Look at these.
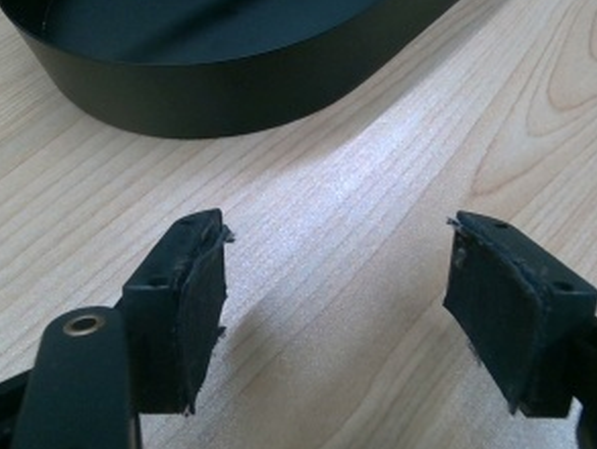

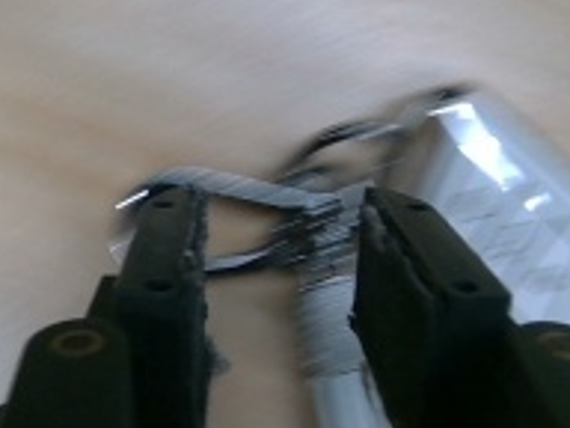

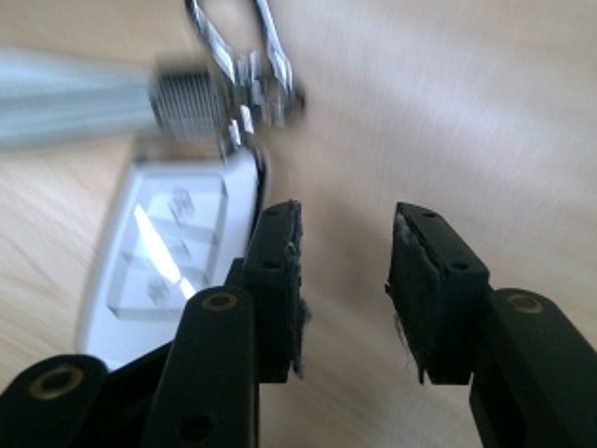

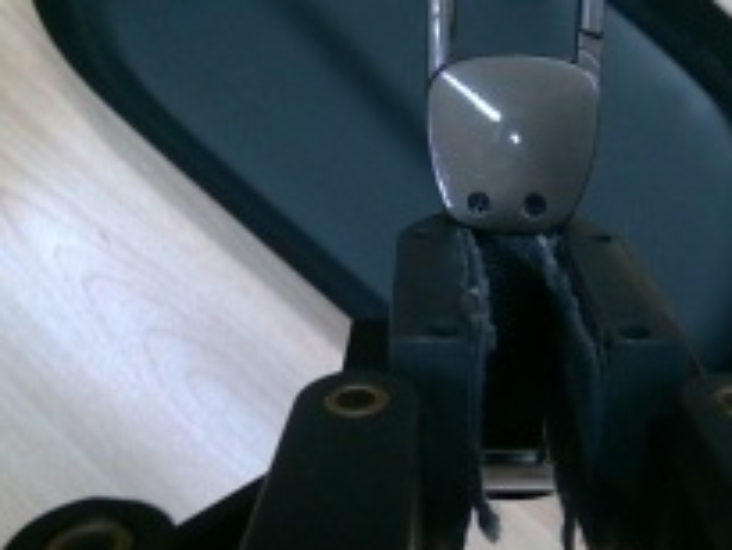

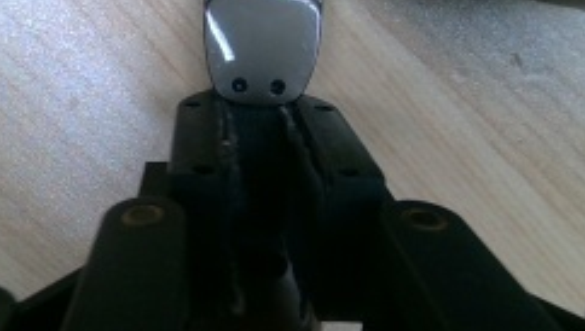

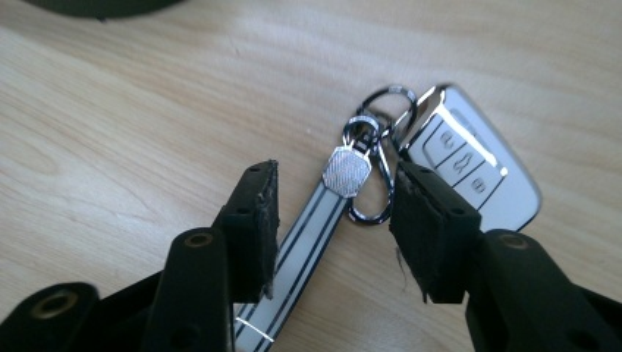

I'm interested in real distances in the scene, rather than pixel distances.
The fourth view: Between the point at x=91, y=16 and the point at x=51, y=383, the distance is 13.3 centimetres.
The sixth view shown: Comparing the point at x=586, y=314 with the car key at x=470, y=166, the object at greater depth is the car key at x=470, y=166.
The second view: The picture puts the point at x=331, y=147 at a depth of 13.4 centimetres.
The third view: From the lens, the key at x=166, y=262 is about 11.7 centimetres away.
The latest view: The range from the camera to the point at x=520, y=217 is 12.7 centimetres.
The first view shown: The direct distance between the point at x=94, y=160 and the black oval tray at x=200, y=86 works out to 4.7 centimetres.
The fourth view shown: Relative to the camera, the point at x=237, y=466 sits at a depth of 28.0 centimetres.
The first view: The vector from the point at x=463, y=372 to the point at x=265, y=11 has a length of 14.8 centimetres.
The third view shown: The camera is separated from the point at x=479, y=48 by 11.5 centimetres.
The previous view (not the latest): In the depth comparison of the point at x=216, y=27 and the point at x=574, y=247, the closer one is the point at x=216, y=27.
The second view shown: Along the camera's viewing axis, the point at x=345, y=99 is 13.4 centimetres out.
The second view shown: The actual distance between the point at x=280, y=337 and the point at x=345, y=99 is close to 5.0 centimetres.
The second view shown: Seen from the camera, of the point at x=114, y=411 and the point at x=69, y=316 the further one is the point at x=69, y=316.
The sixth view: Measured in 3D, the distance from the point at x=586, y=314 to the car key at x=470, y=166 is 8.1 centimetres.
